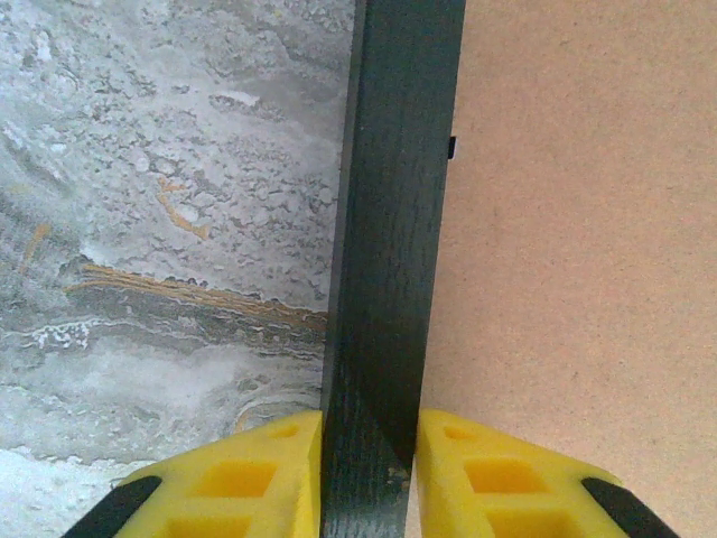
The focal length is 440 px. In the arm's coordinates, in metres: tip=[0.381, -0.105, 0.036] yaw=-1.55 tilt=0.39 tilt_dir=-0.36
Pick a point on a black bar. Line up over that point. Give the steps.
Black bar: at (407, 42)
Where the gripper would land: (370, 435)
Gap right in the picture ≈ 0.005 m
Gap up in the picture ≈ 0.076 m
Picture right, in the arm's axes = (cos(yaw), sin(yaw)) = (cos(-1.55), sin(-1.55)) = (0.021, -1.000)
Picture up, in the arm's axes = (-sin(yaw), cos(yaw)) = (1.000, 0.021)
Move = gap right × picture right + gap up × picture up = 0.005 × (0.021, -1.000) + 0.076 × (1.000, 0.021) = (0.076, -0.003) m
New position = tip + move = (0.381, -0.105) + (0.076, -0.003) = (0.457, -0.108) m
Length of the move = √(0.076² + (-0.003)²) = 0.076 m
Lined up already (within 0.02 m)? 0.076 ≥ 0.02, so no
